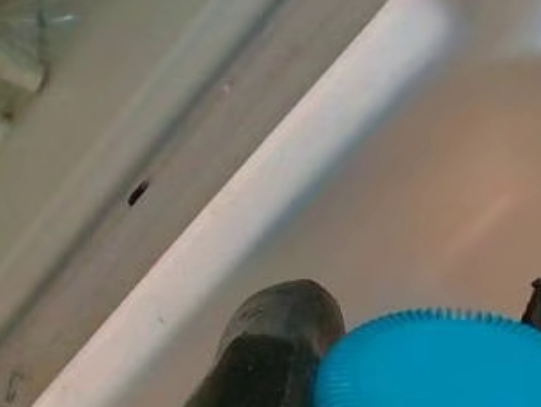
| camera range to pixel x=70, y=25 | 298 mm. |
| distance camera to pixel x=304, y=308 | 88 mm. |
| distance from camera to pixel x=499, y=319 | 77 mm. |
